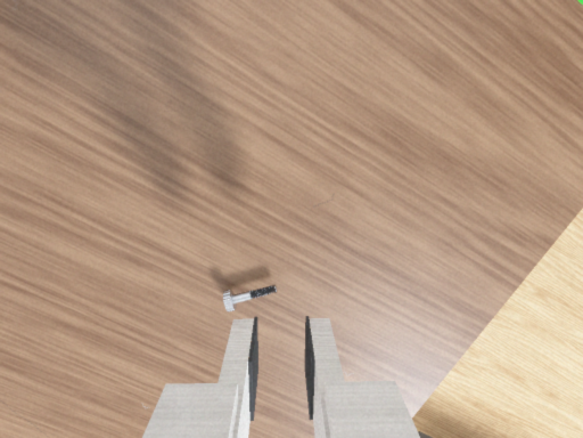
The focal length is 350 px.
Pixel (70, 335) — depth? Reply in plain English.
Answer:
From the viewpoint of this photo, pixel (70, 335) is 6.3 inches away.
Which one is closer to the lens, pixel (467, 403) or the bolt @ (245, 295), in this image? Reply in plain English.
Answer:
Of pixel (467, 403) and the bolt @ (245, 295), nearest the camera position is the bolt @ (245, 295).
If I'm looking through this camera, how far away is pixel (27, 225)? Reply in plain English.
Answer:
The camera sees pixel (27, 225) at a depth of 5.7 inches.
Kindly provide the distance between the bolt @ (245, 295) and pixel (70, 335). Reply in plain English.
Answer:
A straight line from the bolt @ (245, 295) to pixel (70, 335) would be 3.3 inches long.
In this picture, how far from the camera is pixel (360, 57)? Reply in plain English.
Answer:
From where the picture was taken, pixel (360, 57) is about 5.4 inches away.
